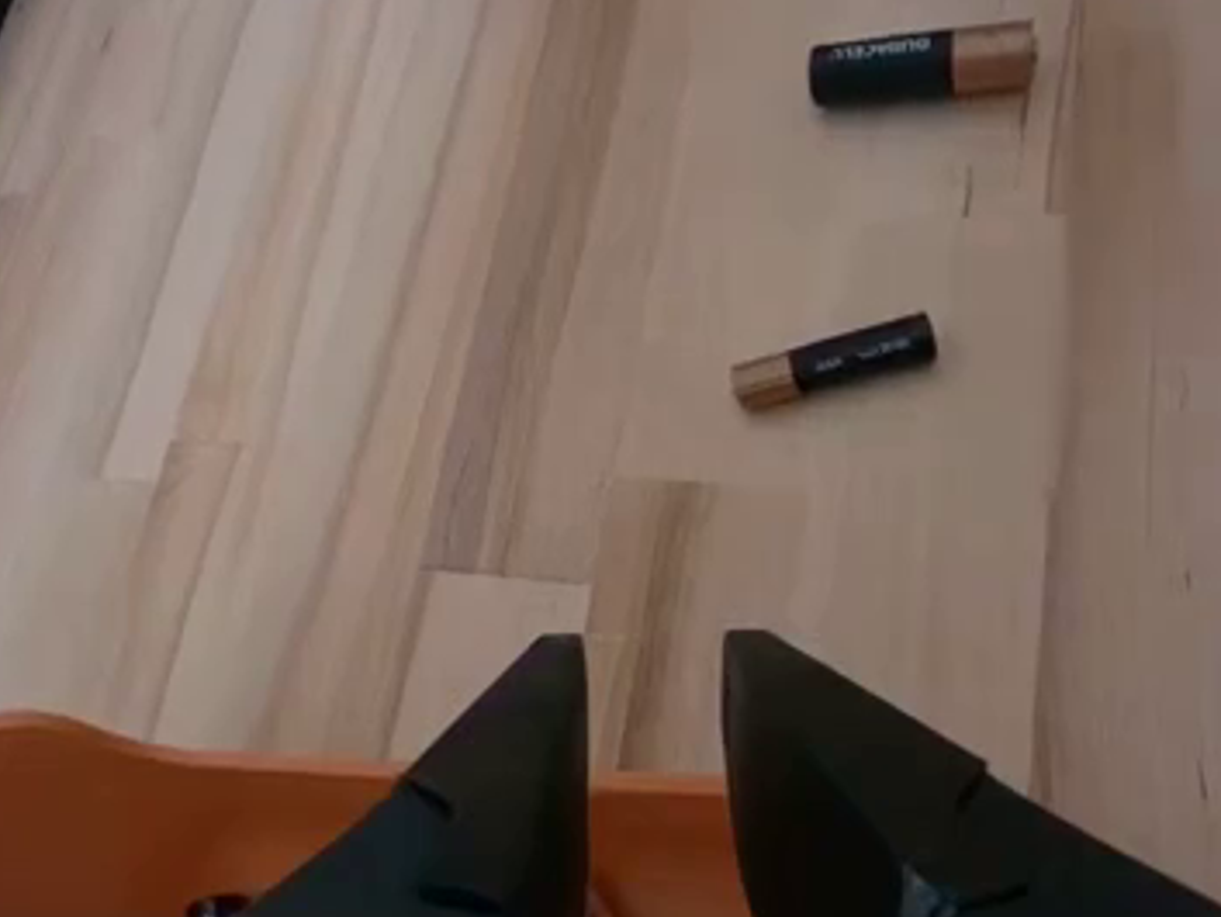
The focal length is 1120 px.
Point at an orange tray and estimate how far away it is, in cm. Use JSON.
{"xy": [70, 828], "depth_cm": 22.1}
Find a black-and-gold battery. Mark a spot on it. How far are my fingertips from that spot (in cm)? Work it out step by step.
Where the fingertips would meet: at (640, 687), depth ≈ 11.0 cm
Black-and-gold battery: at (956, 64), depth ≈ 24.9 cm
Ahead = object depth − fingertip depth = 24.9 − 11.0 = 13.9 cm
Right of the fingertips ≈ 8.4 cm
Down from the fingertips ≈ -11.4 cm
Distance = √(ahead² + right² + down²) = √(13.9² + 8.4² + (-11.4)²) = 19.8 cm
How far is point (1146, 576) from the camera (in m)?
0.207
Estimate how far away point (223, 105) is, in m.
0.366
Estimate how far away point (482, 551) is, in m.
0.267
